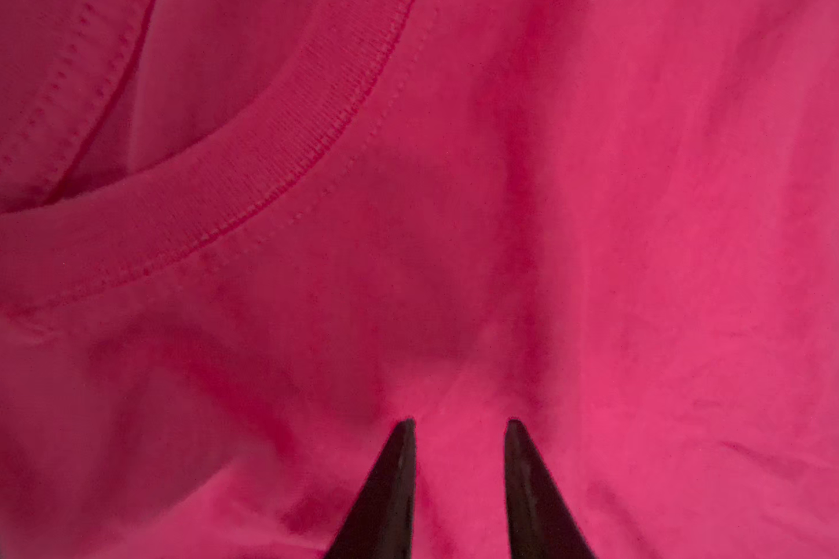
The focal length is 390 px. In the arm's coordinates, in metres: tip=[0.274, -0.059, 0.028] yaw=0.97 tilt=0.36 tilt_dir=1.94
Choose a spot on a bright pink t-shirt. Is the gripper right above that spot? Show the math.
Bright pink t-shirt: pixel (571, 153)
Spot straight below the gripper: (440, 395)
Gap right in the picture ≈ 0.036 m
Gap up in the picture ≈ 0.066 m
Picture right, in the arm's axes = (cos(yaw), sin(yaw)) = (cos(0.97), sin(0.97)) = (0.565, 0.825)
Picture up, in the arm's axes = (-sin(yaw), cos(yaw)) = (-0.825, 0.565)
Move = gap right × picture right + gap up × picture up = 0.036 × (0.565, 0.825) + 0.066 × (-0.825, 0.565) = (-0.034, 0.067) m
Goal = tip + move = (0.274, -0.059) + (-0.034, 0.067) = (0.240, 0.008) m
Distance to move = √((-0.034)² + 0.067²) = 0.075 m
Lined up (within 0.02 m)? 0.075 ≥ 0.02, so no
